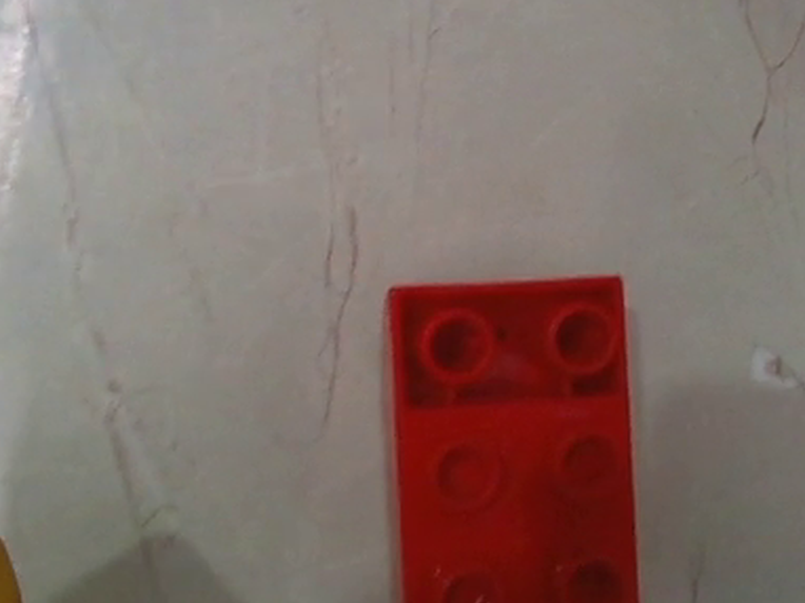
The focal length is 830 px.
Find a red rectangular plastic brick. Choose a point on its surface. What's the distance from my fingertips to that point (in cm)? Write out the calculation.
Where the fingertips would meet: pixel (420, 580), depth ≈ 9.3 cm
Red rectangular plastic brick: pixel (513, 443), depth ≈ 10.8 cm
Ahead = object depth - fingertip depth = 10.8 - 9.3 = 1.5 cm
Right of the fingertips ≈ 1.2 cm
Down from the fingertips ≈ -1.2 cm
Distance = √(ahead² + right² + down²) = √(1.5² + 1.2² + (-1.2)²) = 2.3 cm
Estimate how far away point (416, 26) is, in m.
0.126
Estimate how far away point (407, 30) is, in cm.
12.6
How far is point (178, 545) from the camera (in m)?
0.120
